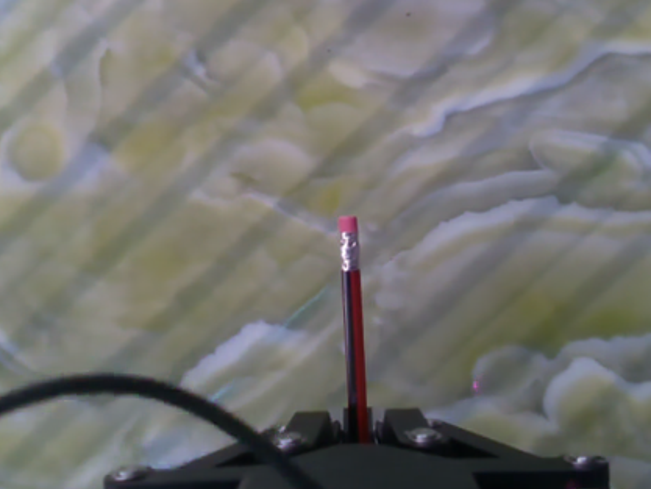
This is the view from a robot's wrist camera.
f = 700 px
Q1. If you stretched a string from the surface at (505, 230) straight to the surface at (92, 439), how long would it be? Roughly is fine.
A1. 211 millimeters.

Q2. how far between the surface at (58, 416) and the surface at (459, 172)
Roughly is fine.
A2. 215 millimeters.

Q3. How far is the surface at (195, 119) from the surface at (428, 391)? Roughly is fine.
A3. 162 millimeters.

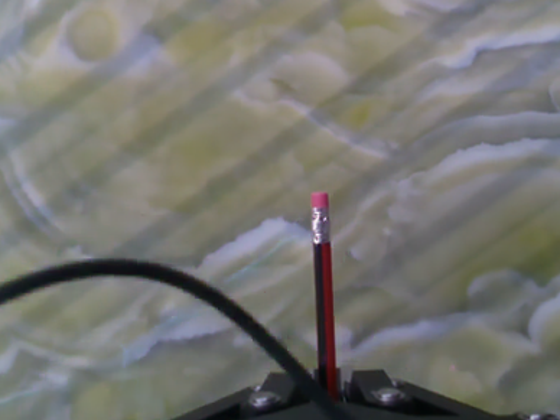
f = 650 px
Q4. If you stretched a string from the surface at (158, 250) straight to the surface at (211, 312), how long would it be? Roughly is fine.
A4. 41 millimeters.

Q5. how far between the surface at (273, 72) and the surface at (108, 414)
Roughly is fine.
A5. 189 millimeters.

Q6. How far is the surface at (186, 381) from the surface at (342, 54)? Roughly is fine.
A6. 179 millimeters.

